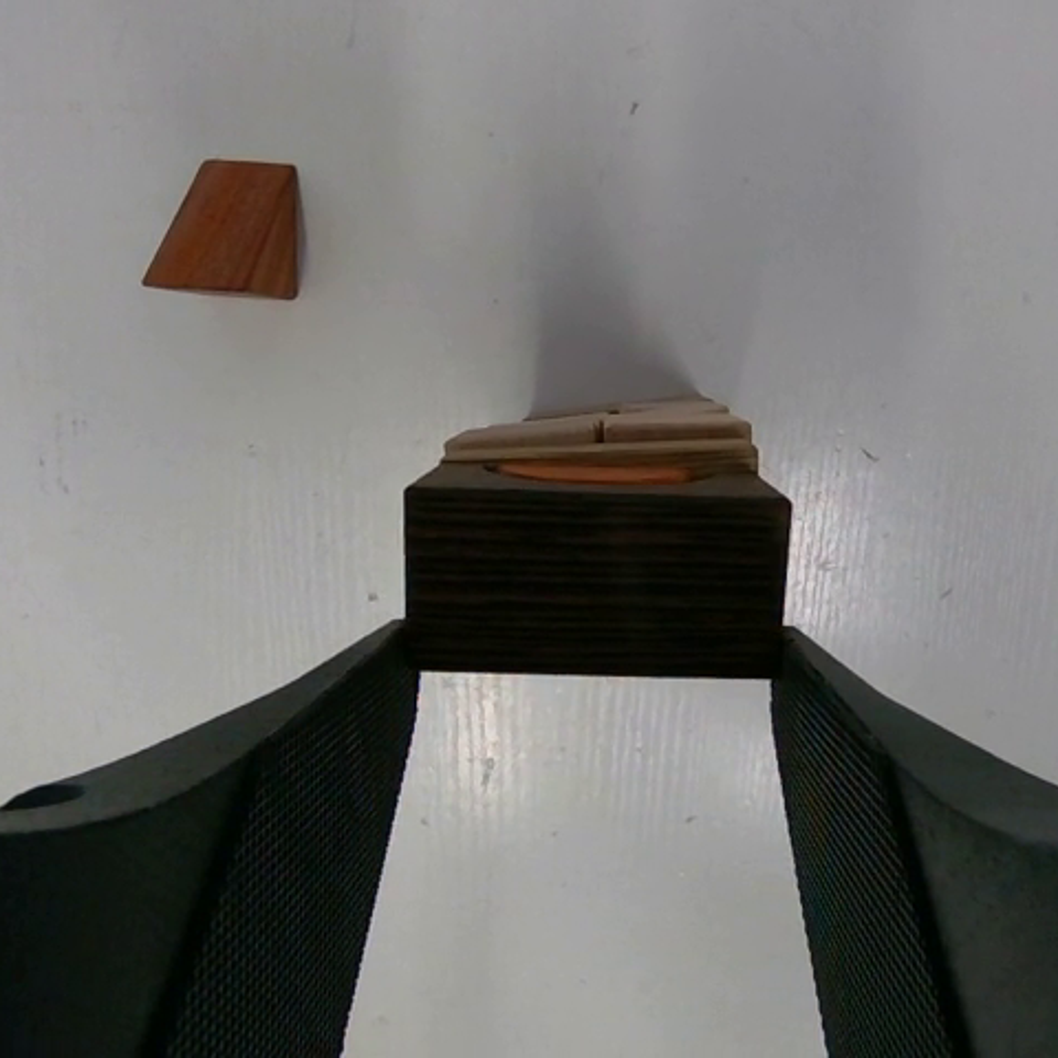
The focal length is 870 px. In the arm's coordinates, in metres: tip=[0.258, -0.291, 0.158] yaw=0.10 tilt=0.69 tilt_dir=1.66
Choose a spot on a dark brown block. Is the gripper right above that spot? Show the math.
Dark brown block: at (596, 578)
Spot straight below the gripper: (590, 636)
Gap right in the image ≈ 0.001 m
Gap up in the image ≈ 0.014 m
Image right, in the arm's axes = (cos(yaw), sin(yaw)) = (cos(0.10), sin(0.10)) = (0.995, 0.100)
Image up, in the arm's axes = (-sin(yaw), cos(yaw)) = (-0.100, 0.995)
Move = gap right · image right + gap up · image up = 0.001 · (0.995, 0.100) + 0.014 · (-0.100, 0.995) = (0.000, 0.014) m
Target = tip + move = (0.258, -0.291) + (0.000, 0.014) = (0.258, -0.277) m
Length of the move = √(0.000² + 0.014²) = 0.014 m
Lined up (within 0.02 m)? 0.014 < 0.02, so yes
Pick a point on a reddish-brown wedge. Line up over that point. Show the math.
Reddish-brown wedge: at (228, 230)
Spot straight below the gripper: (590, 636)
Gap right in the image ≈ -0.112 m
Gap up in the image ≈ 0.086 m
Image right, in the arm's axes = (cos(yaw), sin(yaw)) = (cos(0.10), sin(0.10)) = (0.995, 0.100)
Image up, in the arm's axes = (-sin(yaw), cos(yaw)) = (-0.100, 0.995)
Move = gap right · image right + gap up · image up = -0.112 · (0.995, 0.100) + 0.086 · (-0.100, 0.995) = (-0.120, 0.074) m
Target = tip + move = (0.258, -0.291) + (-0.120, 0.074) = (0.138, -0.217) m
Length of the move = √((-0.120)² + 0.074²) = 0.141 m
Lined up to begin with (within 0.02 m)? 0.141 ≥ 0.02, so no
